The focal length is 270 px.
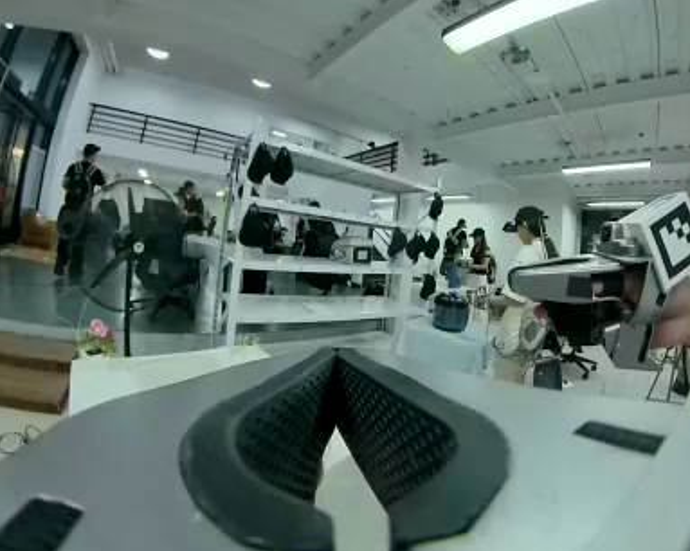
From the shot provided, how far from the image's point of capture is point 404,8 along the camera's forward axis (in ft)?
3.90

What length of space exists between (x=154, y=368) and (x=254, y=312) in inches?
45.78

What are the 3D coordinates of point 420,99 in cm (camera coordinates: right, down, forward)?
(92.5, -202.6, 270.8)

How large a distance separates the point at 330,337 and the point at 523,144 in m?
4.00

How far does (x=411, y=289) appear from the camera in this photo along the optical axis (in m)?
3.48

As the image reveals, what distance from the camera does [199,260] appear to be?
104.91 inches

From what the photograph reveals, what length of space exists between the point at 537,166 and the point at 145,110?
814.2cm

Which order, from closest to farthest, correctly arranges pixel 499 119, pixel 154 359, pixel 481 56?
pixel 154 359 < pixel 481 56 < pixel 499 119

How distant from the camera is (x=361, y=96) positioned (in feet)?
8.78

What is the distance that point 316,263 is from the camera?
211.1 cm

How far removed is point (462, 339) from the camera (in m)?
1.84

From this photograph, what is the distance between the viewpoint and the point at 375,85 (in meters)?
2.51

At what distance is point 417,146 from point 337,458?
11.738 feet

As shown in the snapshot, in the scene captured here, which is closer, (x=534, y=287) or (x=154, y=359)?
(x=534, y=287)

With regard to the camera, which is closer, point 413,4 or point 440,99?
point 413,4

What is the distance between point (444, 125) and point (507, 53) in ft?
6.86

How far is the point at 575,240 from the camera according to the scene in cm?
452.4

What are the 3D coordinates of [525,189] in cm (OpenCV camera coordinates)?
(359.7, -154.5, 466.8)

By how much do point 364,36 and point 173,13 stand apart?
1.63 metres

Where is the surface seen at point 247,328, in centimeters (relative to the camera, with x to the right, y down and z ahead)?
(-95.0, 54.7, 264.0)

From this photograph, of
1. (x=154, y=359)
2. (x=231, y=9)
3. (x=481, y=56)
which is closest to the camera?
(x=154, y=359)

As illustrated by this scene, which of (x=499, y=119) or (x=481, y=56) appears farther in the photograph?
(x=499, y=119)

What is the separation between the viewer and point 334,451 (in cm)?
62.3
